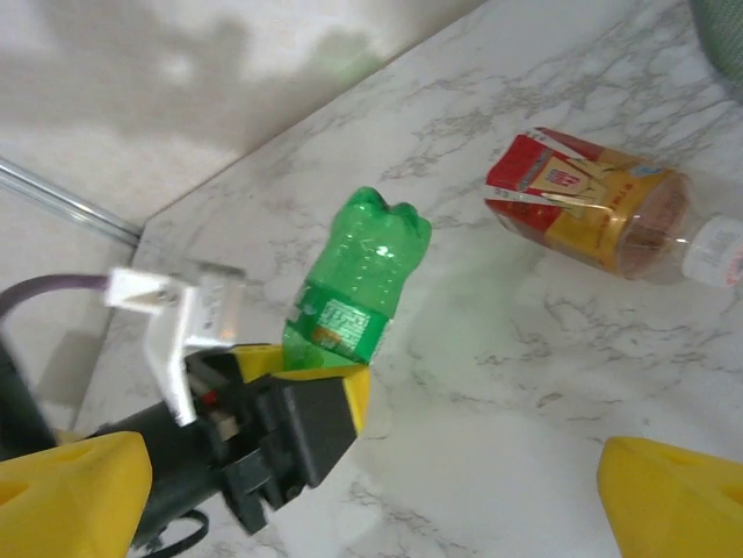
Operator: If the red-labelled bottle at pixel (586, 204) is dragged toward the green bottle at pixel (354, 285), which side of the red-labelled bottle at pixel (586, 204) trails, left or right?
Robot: right
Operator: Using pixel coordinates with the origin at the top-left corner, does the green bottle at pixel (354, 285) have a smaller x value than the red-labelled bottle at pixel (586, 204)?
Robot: yes
